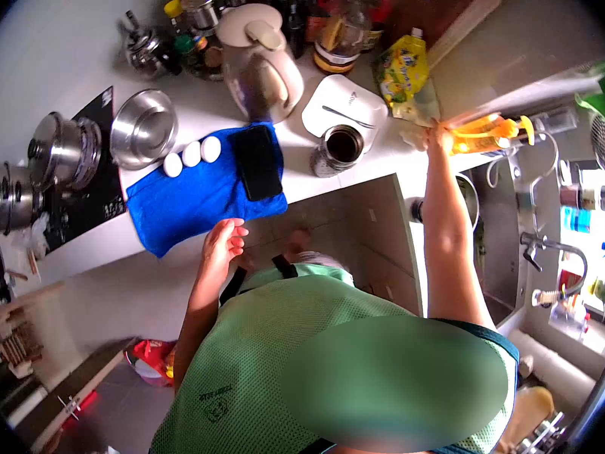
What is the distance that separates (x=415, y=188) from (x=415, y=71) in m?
0.274

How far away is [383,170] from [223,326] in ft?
1.478

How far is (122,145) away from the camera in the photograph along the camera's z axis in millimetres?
424

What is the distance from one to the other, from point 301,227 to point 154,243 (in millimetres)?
900

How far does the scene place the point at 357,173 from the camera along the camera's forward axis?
1.651ft

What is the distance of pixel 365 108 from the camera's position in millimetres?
460

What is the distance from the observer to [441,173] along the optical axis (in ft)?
1.166

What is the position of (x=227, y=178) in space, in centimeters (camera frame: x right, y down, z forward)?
(-16.1, -10.4, 47.6)

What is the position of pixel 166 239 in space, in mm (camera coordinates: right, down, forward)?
(-326, 34, 494)

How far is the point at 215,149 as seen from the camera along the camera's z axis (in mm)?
452

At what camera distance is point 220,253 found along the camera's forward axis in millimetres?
370

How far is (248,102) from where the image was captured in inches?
14.80

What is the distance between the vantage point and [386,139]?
19.19 inches

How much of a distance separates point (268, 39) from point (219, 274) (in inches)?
14.01

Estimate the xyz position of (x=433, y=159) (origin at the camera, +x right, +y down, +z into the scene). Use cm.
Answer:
(25.5, -12.7, 38.6)

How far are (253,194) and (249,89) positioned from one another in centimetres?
21.6

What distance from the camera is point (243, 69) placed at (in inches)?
10.44

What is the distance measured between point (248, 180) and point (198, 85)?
0.287m
